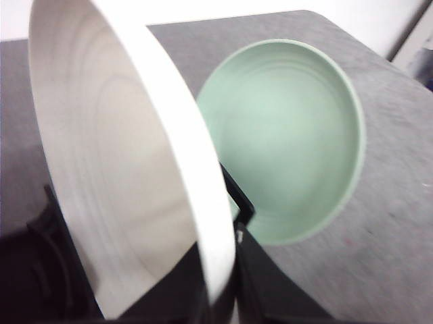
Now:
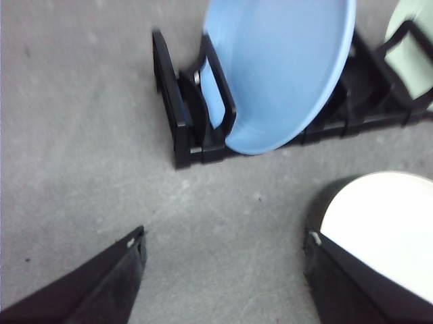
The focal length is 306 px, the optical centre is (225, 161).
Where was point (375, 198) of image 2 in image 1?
out of view
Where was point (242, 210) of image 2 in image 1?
out of view
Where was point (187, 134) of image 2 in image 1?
out of view
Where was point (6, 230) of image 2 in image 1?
out of view
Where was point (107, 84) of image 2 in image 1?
out of view
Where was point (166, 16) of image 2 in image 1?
out of view
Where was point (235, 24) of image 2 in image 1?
out of view
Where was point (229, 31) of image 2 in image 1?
out of view
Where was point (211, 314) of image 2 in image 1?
out of view
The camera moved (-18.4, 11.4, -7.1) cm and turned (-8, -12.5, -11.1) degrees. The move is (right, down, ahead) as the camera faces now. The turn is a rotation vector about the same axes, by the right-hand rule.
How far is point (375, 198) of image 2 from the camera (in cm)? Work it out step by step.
Same point in image 1: out of view, so can't triangulate
Depth by eye ≈ 34.0 cm
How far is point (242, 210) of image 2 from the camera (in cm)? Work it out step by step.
Same point in image 1: out of view, so can't triangulate
Depth by eye ≈ 31.8 cm
